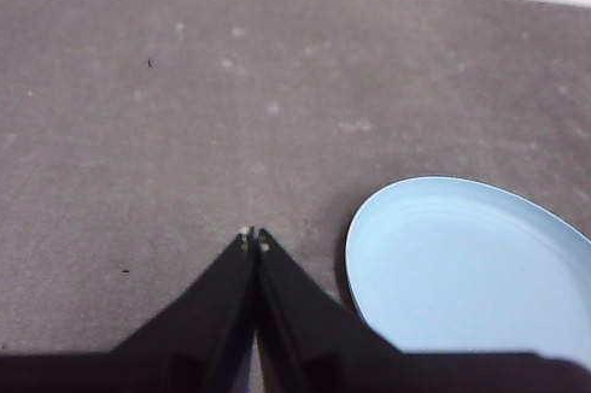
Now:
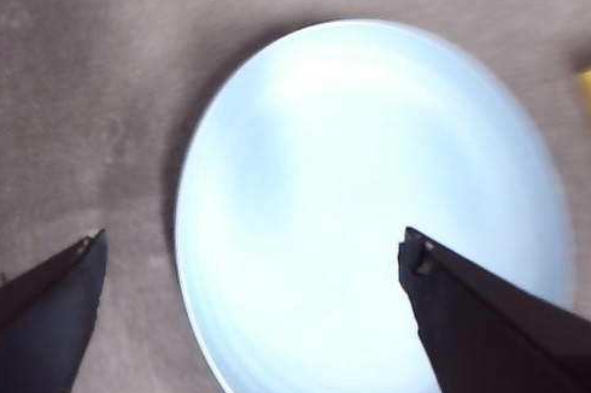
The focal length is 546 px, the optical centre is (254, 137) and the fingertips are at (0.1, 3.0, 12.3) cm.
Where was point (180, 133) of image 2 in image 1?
[345, 226]
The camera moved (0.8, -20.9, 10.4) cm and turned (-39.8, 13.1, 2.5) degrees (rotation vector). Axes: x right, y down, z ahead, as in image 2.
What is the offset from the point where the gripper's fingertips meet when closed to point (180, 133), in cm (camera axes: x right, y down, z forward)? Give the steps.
Same point in image 1: (345, 226)
Lens distortion: small
Without the rotation = (345, 226) rotated by (39.8, -13.1, -2.5) degrees = (213, -187)
Shift in y = -187 − 133 = -320 px
Pixels from centre = -187 − 137 = -324 px
Depth = (focal length × move down − pixels from centre × move ahead) / shift = (546 × (-20.9) − (-324) × 10.4) / (-320) = (-11411.4 − (-3369.6)) / (-320) = -8041.8 / (-320) = 25.1 cm
Right of the camera = (x − centre x) × depth / focal length = (180 − 254) × 25.1 / 546 = -3.4 cm
Down from the camera = (y − centre y) × depth / focal length = (133 − 137) × 25.1 / 546 = -0.2 cm
From the fingertips = (right, down, depth) − fingertips = (-3.4, -0.2, 25.1) − (0.1, 3.0, 12.3) = (-3.5, -3.2, 12.8) cm
Would the fingertips close on that exact spot? no
